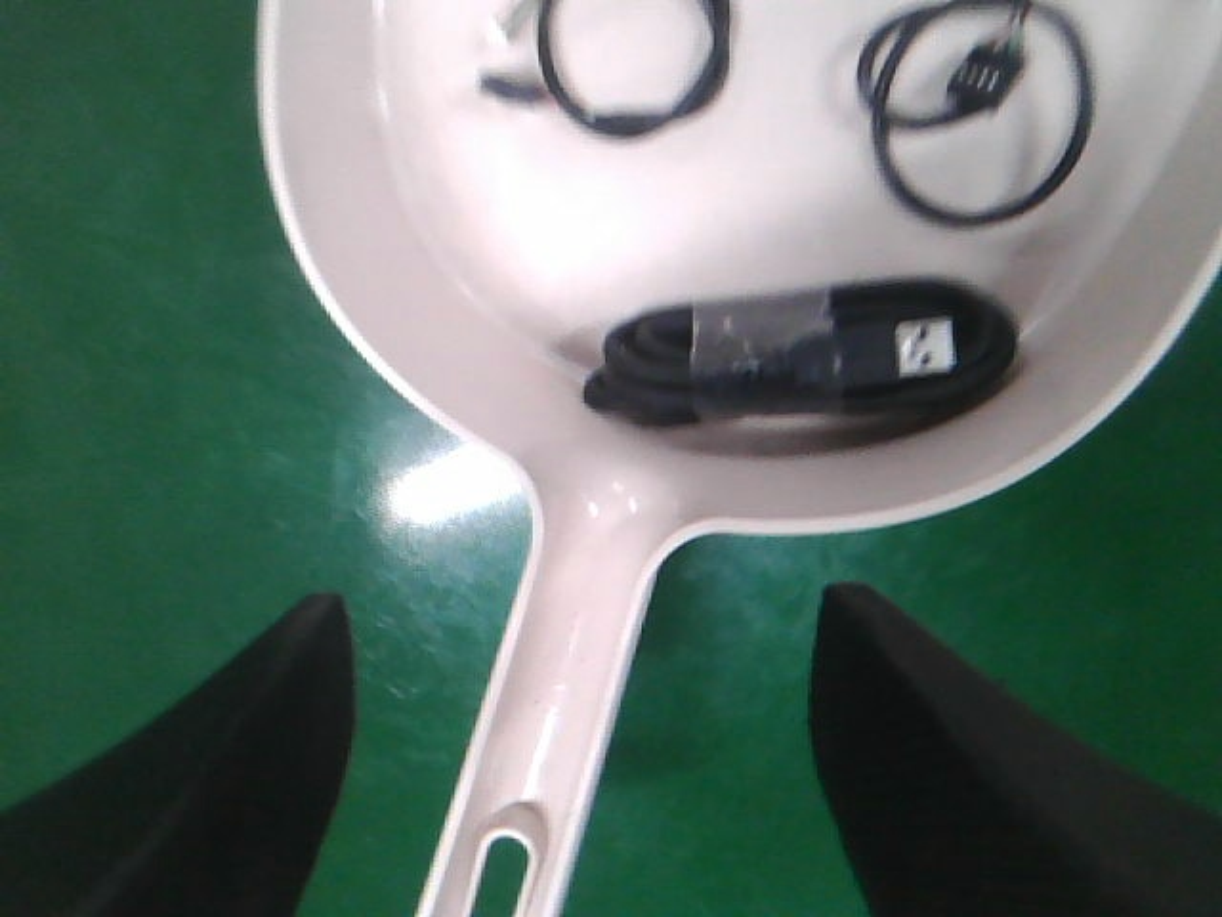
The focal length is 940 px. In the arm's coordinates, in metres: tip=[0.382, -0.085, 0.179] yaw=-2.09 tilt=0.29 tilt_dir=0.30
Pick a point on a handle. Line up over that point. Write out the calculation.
Handle: at (531, 765)
Spot straight below the gripper: (681, 449)
Error right in the picture ≈ -0.028 m
Error up in the picture ≈ -0.068 m
Picture right, in the arm's axes = (cos(yaw), sin(yaw)) = (cos(-2.09), sin(-2.09)) = (-0.496, -0.868)
Picture up, in the arm's axes = (-sin(yaw), cos(yaw)) = (0.868, -0.496)
Move = error right × picture right + error up × picture up = -0.028 × (-0.496, -0.868) + (-0.068) × (0.868, -0.496) = (-0.045, 0.058) m
Goal = tip + move = (0.382, -0.085) + (-0.045, 0.058) = (0.337, -0.027) m
Length of the move = √((-0.045)² + 0.058²) = 0.073 m
Lined up already (within 0.02 m)? 0.073 ≥ 0.02, so no
